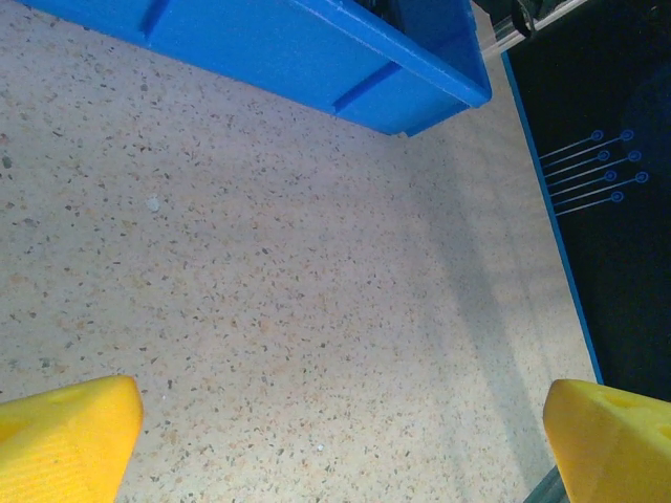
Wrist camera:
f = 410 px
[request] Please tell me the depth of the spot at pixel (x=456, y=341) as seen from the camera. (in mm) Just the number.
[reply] 387
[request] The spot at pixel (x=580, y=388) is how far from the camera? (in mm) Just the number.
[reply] 82
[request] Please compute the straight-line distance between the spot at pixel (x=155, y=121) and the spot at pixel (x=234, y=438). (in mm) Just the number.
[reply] 182
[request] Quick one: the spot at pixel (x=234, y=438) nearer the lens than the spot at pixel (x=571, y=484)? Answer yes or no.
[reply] no
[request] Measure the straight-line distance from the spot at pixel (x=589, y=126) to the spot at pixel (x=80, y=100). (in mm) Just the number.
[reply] 757
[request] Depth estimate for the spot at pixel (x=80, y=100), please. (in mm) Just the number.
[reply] 206
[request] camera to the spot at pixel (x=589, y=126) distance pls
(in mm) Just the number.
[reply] 691
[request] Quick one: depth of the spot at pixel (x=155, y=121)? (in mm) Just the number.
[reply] 232
